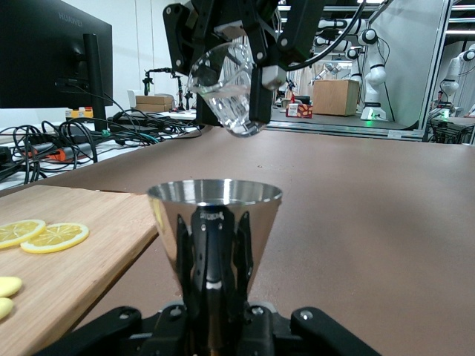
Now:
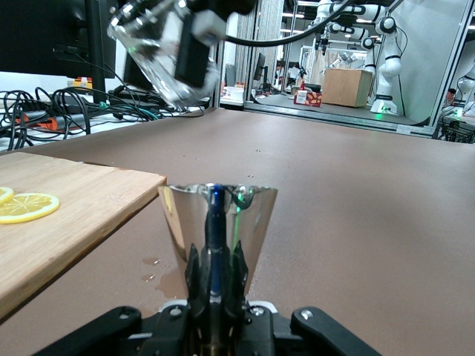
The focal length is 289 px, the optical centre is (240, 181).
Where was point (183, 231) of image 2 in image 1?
moved
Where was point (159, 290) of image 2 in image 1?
hidden
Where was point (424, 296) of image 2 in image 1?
[430, 290]
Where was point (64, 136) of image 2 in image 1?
[73, 165]
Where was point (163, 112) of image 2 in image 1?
[162, 135]
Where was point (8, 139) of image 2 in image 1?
[23, 173]
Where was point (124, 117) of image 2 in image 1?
[126, 143]
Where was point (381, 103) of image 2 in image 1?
[371, 110]
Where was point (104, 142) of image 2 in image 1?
[113, 168]
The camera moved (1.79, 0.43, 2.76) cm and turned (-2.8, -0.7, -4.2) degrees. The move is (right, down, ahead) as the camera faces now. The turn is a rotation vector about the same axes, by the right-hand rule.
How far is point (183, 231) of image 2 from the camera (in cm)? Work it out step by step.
In image 1: it moved, so can't triangulate
Estimated depth: about 10.7 cm
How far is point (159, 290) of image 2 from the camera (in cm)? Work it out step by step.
In image 1: hidden, so can't triangulate
Estimated depth: about 21.3 cm
